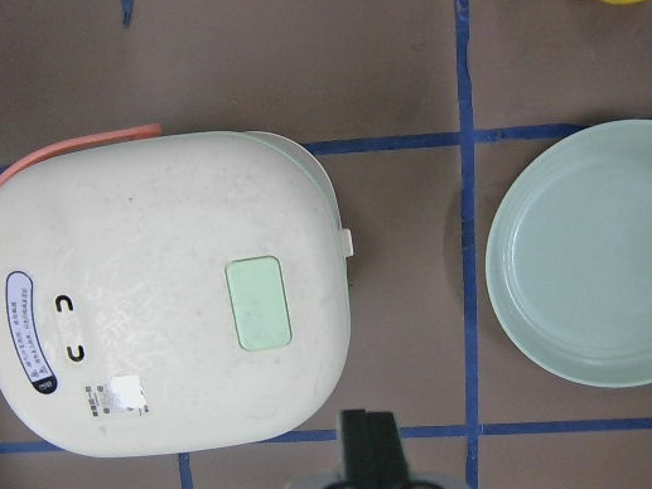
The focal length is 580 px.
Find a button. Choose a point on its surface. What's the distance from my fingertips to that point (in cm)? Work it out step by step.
Where the fingertips would meet: at (367, 450), depth ≈ 16.0 cm
Button: at (259, 301), depth ≈ 27.8 cm
Forward = object depth − fingertip depth = 27.8 − 16.0 = 11.8 cm
Right of the fingertips ≈ -4.4 cm
Down from the fingertips ≈ -2.7 cm
Straight-line distance = √(forward² + right² + down²) = √(11.8² + (-4.4)² + (-2.7)²) = 12.9 cm
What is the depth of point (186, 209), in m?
0.272
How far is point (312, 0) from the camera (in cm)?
42.5
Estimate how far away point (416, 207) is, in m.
0.452
